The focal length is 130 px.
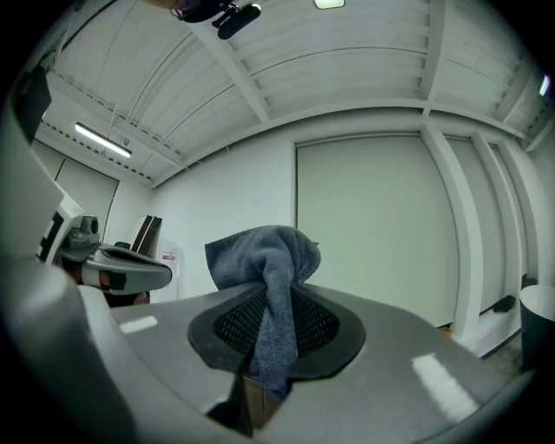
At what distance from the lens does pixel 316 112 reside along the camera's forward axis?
3.587 feet

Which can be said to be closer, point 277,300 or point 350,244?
point 277,300

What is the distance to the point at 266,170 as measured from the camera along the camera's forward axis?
1317mm

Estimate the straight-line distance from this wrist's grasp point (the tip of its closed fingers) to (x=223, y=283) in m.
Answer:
0.049

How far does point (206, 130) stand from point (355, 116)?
189.0 cm

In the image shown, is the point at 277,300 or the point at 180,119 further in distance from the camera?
the point at 180,119

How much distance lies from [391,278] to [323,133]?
152.9 centimetres

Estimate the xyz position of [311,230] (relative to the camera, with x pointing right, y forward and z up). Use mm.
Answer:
(281, 1132, -113)

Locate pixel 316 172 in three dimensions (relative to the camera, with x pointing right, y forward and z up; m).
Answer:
(0.372, 1.248, 0.458)

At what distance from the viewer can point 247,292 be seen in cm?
8.1

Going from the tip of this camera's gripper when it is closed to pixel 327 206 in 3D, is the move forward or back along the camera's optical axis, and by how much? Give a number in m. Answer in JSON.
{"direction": "forward", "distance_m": 1.021}

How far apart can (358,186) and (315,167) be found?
46.9cm

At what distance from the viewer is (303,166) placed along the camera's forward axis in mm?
1326

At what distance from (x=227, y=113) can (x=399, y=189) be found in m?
2.024

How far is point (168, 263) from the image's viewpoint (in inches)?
53.24

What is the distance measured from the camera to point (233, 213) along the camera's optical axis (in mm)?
1329

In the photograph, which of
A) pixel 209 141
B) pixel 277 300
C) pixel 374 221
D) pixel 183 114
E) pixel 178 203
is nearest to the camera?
pixel 277 300

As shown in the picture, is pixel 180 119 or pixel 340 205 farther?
pixel 180 119

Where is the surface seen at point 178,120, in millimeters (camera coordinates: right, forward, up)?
(-1415, 1282, 1344)

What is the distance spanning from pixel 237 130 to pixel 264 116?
0.470 m

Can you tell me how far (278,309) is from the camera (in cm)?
9.1

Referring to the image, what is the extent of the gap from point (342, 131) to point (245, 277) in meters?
1.613

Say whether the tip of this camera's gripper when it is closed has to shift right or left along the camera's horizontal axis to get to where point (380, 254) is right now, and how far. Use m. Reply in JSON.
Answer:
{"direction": "right", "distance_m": 0.799}

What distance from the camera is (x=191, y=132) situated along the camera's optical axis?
1503mm

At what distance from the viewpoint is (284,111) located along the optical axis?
1.187 meters

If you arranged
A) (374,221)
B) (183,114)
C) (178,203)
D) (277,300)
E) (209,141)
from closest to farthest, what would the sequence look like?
(277,300)
(374,221)
(183,114)
(209,141)
(178,203)

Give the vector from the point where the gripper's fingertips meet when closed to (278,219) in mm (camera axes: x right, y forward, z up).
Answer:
(-3, 1008, 34)
